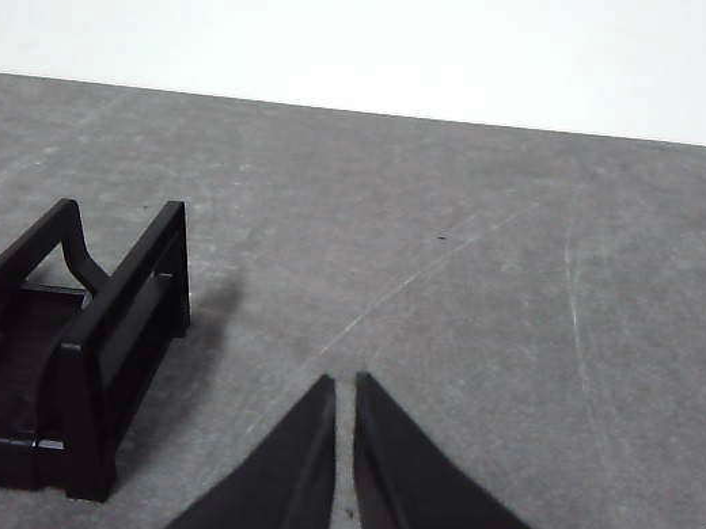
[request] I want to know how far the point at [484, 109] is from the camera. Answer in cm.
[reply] around 70.0 cm
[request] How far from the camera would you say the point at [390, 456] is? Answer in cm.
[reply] around 8.8 cm
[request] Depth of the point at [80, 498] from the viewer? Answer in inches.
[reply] around 9.7 in
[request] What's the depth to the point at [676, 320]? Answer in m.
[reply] around 0.401 m
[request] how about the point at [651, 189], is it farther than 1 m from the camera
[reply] nope
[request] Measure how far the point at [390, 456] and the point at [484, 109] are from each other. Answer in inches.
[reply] around 26.0 in
